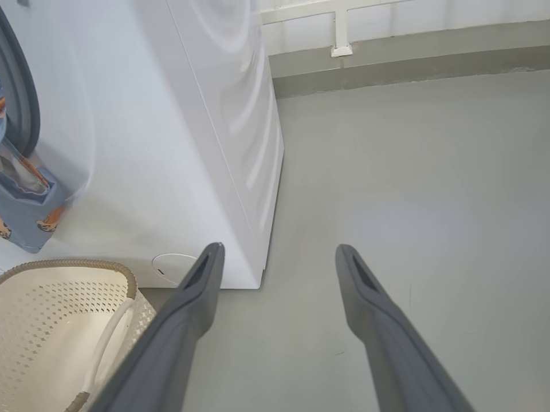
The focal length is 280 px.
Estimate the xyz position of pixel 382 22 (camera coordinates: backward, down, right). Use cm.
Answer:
(-93.7, -62.7, 36.5)

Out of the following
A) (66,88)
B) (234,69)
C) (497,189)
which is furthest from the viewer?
(497,189)

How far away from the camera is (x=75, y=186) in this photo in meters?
0.326

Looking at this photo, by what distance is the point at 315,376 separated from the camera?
0.359 meters

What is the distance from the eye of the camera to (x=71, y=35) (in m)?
0.194

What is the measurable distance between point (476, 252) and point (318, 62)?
73.4 cm

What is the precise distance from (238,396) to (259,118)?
41.4 cm

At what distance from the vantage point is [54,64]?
22.7cm

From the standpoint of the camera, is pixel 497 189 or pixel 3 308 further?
pixel 497 189

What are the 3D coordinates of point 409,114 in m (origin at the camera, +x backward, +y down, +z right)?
(-0.739, -0.242, 0.355)

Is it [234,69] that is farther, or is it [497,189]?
[497,189]

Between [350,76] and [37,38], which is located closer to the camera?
[37,38]

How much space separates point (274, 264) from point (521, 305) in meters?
0.355

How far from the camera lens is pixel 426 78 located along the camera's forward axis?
2.756ft

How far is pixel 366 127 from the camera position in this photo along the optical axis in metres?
0.736

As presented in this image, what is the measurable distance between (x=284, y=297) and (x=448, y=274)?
250 mm

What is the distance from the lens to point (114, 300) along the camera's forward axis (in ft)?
1.491

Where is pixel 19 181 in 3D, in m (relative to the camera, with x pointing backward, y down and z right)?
(-0.288, -0.026, -0.275)

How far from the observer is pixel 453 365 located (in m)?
0.336

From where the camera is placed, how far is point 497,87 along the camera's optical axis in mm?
747

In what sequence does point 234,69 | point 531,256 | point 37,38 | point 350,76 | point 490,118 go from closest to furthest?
point 37,38 < point 234,69 < point 531,256 < point 490,118 < point 350,76

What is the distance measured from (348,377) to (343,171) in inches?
16.14

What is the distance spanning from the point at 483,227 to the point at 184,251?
47.8 cm
